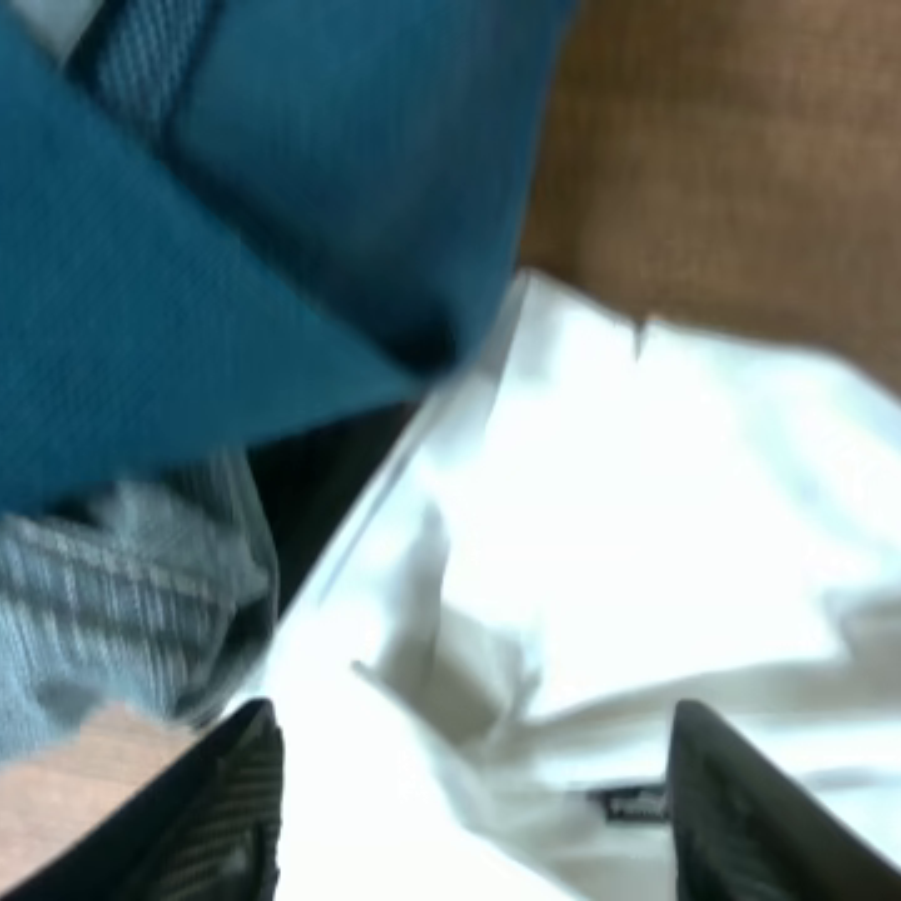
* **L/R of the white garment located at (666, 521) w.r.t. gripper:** Right.
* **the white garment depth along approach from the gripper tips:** 73 mm.
